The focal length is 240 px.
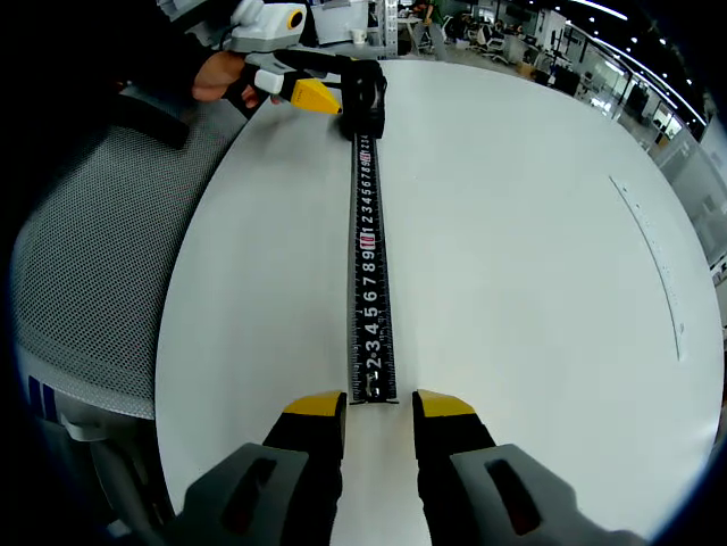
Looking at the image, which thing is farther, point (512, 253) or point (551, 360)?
point (512, 253)

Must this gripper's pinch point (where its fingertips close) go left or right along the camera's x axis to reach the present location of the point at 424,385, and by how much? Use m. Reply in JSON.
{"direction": "right", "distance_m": 0.026}

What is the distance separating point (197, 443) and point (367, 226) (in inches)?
8.34

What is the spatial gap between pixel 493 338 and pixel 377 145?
21.4cm

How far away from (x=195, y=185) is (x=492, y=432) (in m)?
0.40

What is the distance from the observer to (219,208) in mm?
205

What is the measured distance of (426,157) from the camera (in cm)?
21.5

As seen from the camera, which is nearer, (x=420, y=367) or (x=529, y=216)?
(x=420, y=367)

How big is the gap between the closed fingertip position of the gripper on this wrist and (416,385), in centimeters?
2.2

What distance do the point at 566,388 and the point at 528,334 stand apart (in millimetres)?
54

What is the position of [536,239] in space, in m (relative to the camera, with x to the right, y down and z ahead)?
(0.139, -0.035, 0.170)

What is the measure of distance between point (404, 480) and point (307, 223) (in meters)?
0.20

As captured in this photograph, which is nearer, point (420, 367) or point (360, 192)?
point (420, 367)

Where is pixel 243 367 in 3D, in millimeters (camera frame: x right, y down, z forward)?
(-88, 60, 140)

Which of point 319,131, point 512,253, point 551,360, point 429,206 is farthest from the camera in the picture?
point 319,131

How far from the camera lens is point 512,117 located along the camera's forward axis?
0.871 feet

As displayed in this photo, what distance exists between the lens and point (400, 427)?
0.12m

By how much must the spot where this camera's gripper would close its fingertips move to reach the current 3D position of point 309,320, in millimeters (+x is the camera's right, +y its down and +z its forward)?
(-46, -36, 27)

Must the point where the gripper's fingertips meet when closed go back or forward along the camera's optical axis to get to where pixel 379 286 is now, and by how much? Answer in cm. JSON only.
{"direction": "forward", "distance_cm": 1.9}

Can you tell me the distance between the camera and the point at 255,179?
219 millimetres

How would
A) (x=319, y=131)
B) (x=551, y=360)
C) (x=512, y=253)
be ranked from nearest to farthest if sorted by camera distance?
1. (x=551, y=360)
2. (x=512, y=253)
3. (x=319, y=131)

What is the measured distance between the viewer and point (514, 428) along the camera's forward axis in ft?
0.37

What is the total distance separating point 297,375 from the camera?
0.450 feet

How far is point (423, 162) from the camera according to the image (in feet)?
0.69

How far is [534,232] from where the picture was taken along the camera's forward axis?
173 millimetres

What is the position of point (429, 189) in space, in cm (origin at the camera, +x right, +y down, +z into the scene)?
(4.9, -7.9, 19.5)

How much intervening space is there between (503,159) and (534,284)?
152 millimetres
